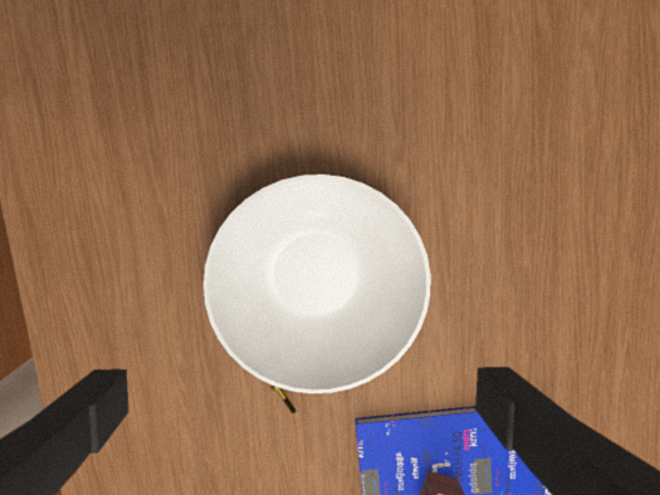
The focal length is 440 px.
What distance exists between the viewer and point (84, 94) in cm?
34.4

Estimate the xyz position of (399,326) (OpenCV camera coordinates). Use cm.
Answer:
(5.7, 6.4, 36.9)

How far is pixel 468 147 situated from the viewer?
0.374 metres

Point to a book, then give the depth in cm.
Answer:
[446, 452], 42.0 cm

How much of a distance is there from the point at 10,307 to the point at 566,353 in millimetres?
1411

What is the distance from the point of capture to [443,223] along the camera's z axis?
386 mm

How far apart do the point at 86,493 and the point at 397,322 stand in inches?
13.39

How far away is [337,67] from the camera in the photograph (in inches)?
13.92

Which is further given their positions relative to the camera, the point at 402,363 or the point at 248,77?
the point at 402,363

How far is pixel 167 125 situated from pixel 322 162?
13.1 cm

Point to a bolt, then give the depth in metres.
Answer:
(284, 398), 0.401 metres

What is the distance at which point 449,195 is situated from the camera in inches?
15.00

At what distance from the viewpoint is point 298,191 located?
0.344 meters

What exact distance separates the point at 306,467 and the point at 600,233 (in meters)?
0.342

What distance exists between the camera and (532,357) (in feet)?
1.368

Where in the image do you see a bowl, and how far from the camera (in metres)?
(317, 284), 0.385 metres

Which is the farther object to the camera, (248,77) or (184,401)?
(184,401)

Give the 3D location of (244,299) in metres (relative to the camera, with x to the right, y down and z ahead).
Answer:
(-0.073, 0.044, 0.371)

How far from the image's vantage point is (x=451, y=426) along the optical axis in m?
0.415
